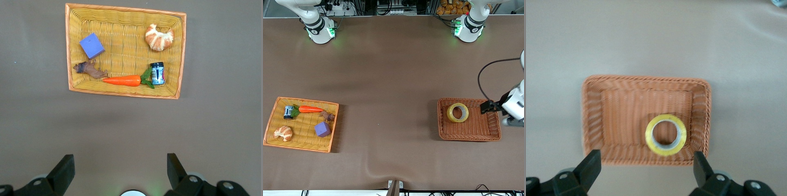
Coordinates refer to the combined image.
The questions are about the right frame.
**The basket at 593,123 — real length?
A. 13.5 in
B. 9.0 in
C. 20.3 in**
A

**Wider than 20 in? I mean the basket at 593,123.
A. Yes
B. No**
B

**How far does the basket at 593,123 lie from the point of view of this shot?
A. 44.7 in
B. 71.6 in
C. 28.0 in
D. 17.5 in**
D

